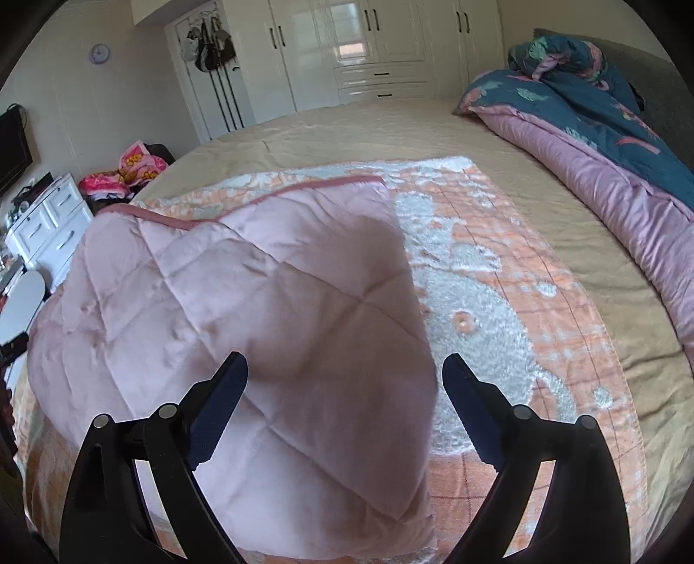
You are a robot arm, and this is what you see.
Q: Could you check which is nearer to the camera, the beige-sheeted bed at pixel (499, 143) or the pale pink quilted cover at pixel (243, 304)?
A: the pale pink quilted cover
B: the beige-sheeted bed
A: A
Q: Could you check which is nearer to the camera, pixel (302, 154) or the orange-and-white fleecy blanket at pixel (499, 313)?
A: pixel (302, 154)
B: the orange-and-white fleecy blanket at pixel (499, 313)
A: B
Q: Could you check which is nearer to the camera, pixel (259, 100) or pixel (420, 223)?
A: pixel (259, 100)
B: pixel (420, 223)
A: B
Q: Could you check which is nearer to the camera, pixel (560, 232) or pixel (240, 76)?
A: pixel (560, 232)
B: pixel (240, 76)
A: A
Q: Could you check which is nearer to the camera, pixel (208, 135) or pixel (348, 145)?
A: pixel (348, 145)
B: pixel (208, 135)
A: A
